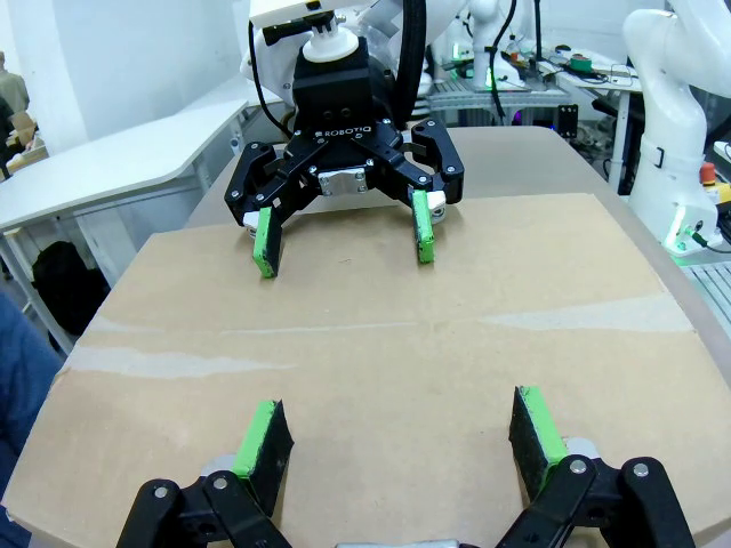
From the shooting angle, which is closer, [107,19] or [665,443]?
[665,443]

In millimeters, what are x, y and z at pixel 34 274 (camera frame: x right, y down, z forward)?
(-1580, -26, 1538)

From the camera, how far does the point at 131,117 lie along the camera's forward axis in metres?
1.532

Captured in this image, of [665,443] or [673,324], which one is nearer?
[665,443]

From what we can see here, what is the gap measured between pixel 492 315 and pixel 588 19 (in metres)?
3.354

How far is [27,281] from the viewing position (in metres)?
1.262

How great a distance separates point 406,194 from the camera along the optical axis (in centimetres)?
25.5

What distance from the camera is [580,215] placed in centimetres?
25.3

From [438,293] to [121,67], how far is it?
1.870 m

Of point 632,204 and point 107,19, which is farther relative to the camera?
point 107,19

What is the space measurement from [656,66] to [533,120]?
1.506 m

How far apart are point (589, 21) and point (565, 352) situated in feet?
11.038

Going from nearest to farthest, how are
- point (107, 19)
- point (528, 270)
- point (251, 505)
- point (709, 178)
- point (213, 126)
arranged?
point (251, 505) → point (528, 270) → point (709, 178) → point (213, 126) → point (107, 19)

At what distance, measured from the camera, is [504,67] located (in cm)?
142.9

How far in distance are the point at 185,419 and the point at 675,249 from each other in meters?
0.715

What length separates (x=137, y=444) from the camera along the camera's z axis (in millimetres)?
151

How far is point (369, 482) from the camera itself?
0.433 feet

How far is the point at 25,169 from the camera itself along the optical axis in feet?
3.902

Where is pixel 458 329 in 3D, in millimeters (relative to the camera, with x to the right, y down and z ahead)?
(43, 23, 189)

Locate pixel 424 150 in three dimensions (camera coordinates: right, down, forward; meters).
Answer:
(0.042, -0.093, 0.284)

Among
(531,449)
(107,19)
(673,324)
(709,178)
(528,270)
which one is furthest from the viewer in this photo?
(107,19)

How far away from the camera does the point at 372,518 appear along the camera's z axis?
0.121 metres

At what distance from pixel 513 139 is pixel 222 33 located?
8.324 feet
